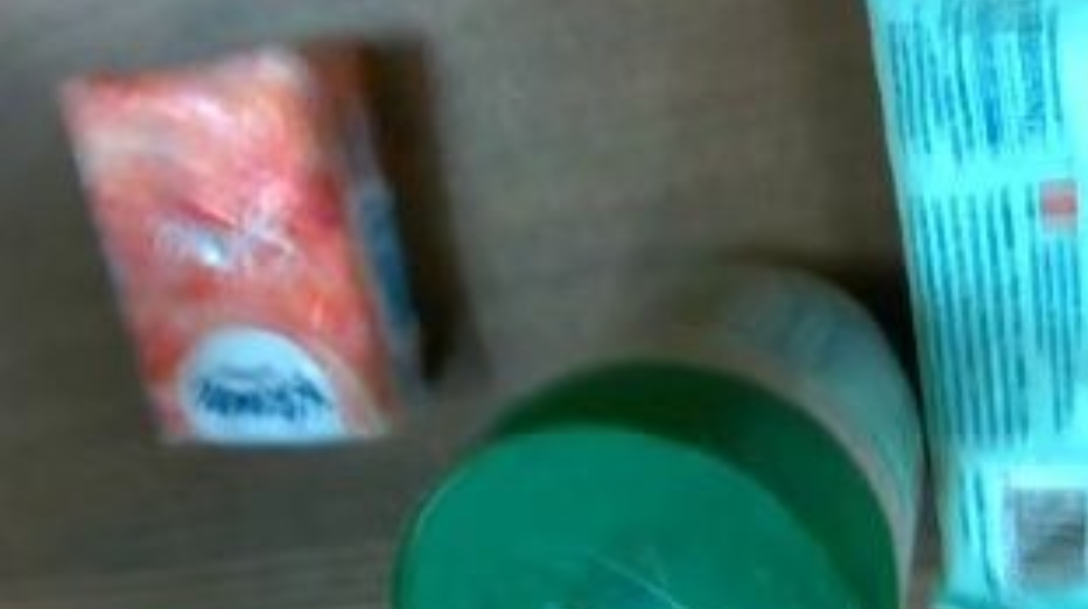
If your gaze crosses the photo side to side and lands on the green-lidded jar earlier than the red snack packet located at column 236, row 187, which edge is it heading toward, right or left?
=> left
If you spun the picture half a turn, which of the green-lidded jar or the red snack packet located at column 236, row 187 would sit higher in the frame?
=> the green-lidded jar
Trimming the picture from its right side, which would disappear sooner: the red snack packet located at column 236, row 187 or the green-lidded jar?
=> the green-lidded jar
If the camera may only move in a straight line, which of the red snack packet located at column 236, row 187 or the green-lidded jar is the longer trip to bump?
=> the red snack packet
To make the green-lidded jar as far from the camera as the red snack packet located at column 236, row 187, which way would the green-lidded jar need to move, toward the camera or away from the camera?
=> away from the camera
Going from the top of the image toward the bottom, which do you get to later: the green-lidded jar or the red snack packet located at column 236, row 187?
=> the green-lidded jar
